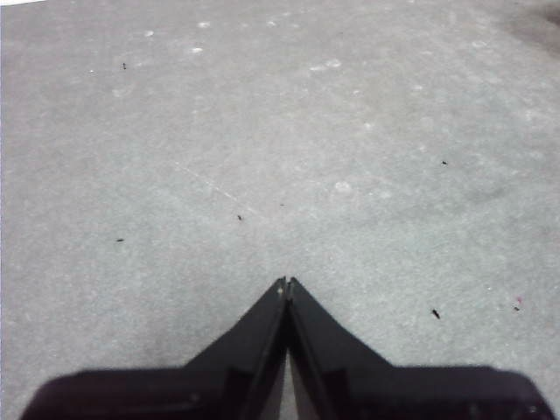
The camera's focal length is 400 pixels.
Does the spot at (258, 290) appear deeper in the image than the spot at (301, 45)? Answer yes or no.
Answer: No.
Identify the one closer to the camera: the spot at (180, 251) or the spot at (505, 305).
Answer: The closer one is the spot at (505, 305).
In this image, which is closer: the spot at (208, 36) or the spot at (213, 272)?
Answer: Pretty sure it's the spot at (213, 272).
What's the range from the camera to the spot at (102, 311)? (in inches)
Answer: Approximately 8.0 inches.
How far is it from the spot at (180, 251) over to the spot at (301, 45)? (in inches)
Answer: roughly 11.5 inches
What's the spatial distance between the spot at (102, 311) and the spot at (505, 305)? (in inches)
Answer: About 7.9 inches apart.
